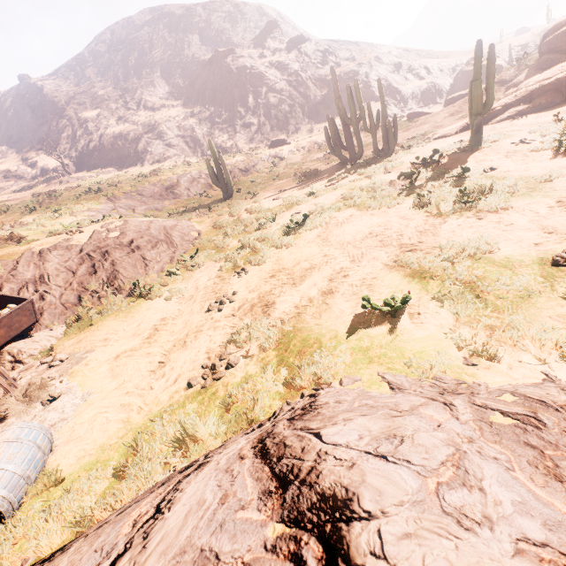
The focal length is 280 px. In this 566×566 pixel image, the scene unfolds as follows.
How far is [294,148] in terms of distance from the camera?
1257 inches

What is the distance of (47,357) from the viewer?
20.8 ft

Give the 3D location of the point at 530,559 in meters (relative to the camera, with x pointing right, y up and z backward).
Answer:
(0.63, -0.71, -0.73)

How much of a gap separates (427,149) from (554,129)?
17.3 ft

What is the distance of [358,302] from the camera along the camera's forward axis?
4.78 meters

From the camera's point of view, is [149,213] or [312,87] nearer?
[149,213]

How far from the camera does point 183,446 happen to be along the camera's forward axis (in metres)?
2.82

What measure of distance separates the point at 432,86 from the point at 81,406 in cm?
5305

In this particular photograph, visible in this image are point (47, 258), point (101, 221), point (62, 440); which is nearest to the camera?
point (62, 440)

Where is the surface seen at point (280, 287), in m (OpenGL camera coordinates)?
(-0.05, -0.11, -6.26)

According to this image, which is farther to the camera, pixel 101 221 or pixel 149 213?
pixel 149 213

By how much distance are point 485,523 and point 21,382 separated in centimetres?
751

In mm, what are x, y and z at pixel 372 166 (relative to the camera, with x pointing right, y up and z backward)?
(4572, 5923, -14414)

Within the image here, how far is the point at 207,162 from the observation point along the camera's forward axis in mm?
19656

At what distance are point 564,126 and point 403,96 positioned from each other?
38215 millimetres

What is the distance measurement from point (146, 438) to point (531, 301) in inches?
202

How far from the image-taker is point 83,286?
8484 millimetres

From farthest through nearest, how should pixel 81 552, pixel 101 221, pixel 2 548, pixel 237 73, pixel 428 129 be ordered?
pixel 237 73
pixel 428 129
pixel 101 221
pixel 2 548
pixel 81 552

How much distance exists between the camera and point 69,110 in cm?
5909

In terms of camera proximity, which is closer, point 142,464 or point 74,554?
point 74,554

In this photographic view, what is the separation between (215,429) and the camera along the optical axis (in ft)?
9.52

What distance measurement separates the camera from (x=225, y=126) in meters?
48.3

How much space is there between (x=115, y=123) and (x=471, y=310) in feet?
230
